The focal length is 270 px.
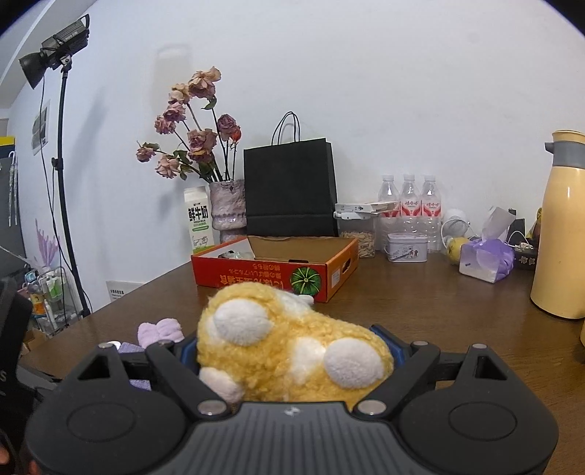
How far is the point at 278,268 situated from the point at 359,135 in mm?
500

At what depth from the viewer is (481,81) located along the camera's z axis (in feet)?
1.771

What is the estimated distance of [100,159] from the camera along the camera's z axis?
3.354ft

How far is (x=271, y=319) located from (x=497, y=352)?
1.078 feet

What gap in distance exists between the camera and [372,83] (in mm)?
653

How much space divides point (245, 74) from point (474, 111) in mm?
741

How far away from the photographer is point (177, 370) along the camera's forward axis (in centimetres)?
7.0

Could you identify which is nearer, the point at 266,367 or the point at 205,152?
the point at 266,367

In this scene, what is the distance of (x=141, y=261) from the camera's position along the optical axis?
3.601 feet

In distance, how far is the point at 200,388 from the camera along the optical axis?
6.3cm

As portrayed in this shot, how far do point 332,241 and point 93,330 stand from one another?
570mm

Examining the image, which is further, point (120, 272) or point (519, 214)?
point (120, 272)

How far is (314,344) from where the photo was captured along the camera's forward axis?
0.090 meters

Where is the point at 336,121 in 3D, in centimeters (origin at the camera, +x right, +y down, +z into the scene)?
(12.8, -42.1, 72.2)

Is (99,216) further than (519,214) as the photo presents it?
Yes

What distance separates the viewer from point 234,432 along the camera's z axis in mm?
47

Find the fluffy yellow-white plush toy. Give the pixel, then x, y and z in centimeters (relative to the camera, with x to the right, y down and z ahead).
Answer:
(292, 354), at (0.0, 3.1, 8.9)

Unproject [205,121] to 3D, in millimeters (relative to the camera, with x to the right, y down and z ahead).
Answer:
(-311, -502, 832)
